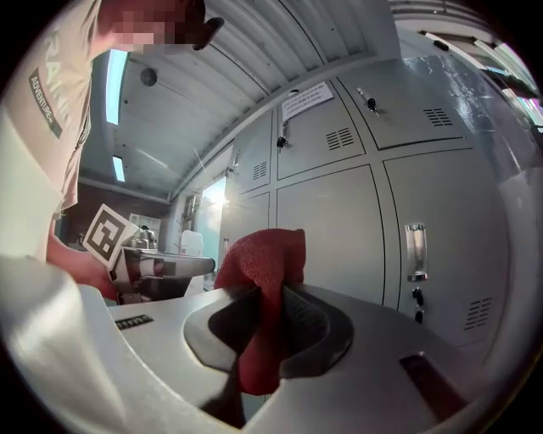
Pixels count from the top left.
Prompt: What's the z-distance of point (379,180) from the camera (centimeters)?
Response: 22.3 cm

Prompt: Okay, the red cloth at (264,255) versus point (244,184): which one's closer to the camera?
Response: the red cloth at (264,255)

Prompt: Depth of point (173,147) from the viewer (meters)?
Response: 1.907 m

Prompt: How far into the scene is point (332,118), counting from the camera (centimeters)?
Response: 31.8 cm

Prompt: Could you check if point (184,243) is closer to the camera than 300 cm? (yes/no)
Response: yes

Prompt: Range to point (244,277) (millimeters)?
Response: 102 mm

